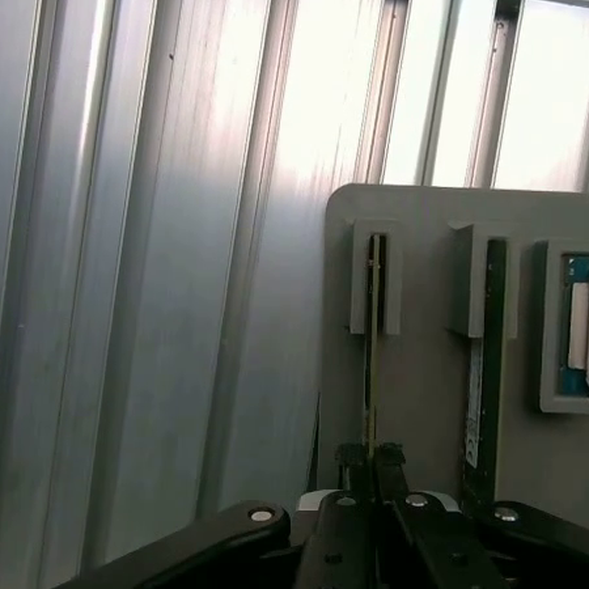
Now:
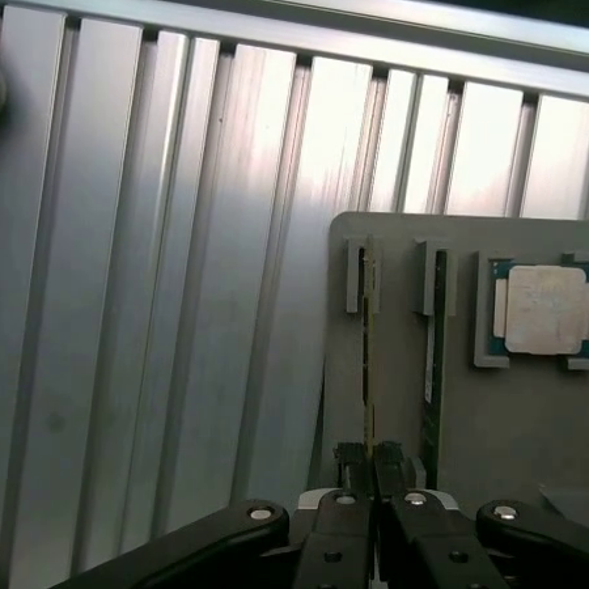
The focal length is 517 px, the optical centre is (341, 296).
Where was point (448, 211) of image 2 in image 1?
[497, 185]
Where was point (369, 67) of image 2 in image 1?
out of view
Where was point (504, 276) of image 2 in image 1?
[585, 279]
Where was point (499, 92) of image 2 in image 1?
[570, 13]
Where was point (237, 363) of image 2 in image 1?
[193, 402]
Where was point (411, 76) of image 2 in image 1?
out of view
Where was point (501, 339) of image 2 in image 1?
[581, 372]
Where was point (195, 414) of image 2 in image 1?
[133, 475]
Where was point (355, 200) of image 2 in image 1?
[362, 171]
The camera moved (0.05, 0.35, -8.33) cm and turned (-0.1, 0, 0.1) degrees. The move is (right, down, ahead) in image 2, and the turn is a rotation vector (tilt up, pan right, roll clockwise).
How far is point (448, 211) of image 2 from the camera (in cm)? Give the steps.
Match in image 1: (497, 185)
Lens distortion: small
Corrected for the turn = (497, 185) rotated by (0.1, 0, -0.1) degrees = (497, 184)
Disparity in x = 497 - 448 = 49 px
Pixels from centre = 497 - 341 = 156 px
Depth = (focal length * move right - pixels from centre * move ahead) / disparity = (517 * 0.05 - 156 * (-8.33)) / 49 = (25.85 - (-1299.48)) / 49 = 1325.33 / 49 = 27.0 cm
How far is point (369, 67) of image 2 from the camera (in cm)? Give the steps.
Match in image 1: out of view, so can't triangulate
Depth ≈ 26.8 cm
